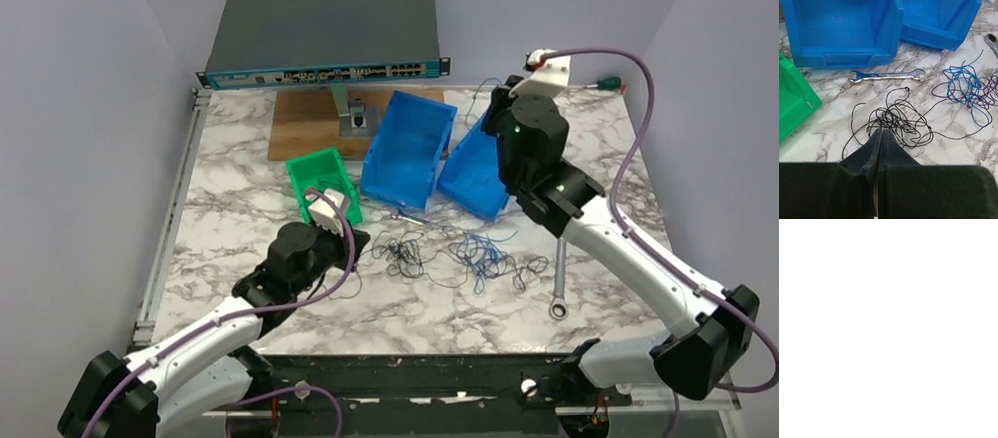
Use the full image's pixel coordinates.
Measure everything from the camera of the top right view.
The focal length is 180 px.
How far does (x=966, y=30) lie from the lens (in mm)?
333

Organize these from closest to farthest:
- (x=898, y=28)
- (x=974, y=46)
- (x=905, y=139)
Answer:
(x=898, y=28), (x=905, y=139), (x=974, y=46)

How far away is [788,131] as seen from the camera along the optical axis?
0.221m

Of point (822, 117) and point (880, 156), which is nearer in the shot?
point (880, 156)

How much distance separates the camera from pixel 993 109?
1.219ft

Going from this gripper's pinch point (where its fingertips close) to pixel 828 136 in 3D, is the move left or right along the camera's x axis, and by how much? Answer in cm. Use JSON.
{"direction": "left", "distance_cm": 8.5}

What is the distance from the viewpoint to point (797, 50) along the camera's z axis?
0.769ft

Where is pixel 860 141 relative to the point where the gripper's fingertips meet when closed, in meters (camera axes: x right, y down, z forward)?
(-0.039, 0.028, 0.124)

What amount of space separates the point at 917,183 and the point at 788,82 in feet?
0.829

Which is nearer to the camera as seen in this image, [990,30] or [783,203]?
[783,203]

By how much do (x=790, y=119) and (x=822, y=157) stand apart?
68mm

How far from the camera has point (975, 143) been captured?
32.6 cm

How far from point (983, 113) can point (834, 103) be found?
293 millimetres

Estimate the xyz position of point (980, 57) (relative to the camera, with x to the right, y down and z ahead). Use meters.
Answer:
(0.222, -0.126, 0.426)

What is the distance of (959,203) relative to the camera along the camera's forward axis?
29 millimetres

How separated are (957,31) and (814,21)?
0.271m

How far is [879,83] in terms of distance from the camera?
1.058ft

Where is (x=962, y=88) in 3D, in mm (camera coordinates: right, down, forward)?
(154, -44, 371)

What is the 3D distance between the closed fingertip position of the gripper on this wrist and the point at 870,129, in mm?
136

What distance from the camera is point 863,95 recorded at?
0.304 m

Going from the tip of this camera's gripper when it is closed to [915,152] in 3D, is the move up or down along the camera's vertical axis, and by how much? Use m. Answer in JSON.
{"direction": "down", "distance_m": 0.049}

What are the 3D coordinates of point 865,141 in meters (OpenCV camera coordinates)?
(-0.035, 0.050, 0.275)

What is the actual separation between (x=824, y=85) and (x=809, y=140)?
91 mm

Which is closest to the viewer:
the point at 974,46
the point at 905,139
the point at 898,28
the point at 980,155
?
the point at 898,28

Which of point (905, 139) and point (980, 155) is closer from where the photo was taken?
point (905, 139)

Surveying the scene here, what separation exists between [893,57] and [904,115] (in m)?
0.099

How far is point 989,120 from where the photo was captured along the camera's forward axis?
357mm
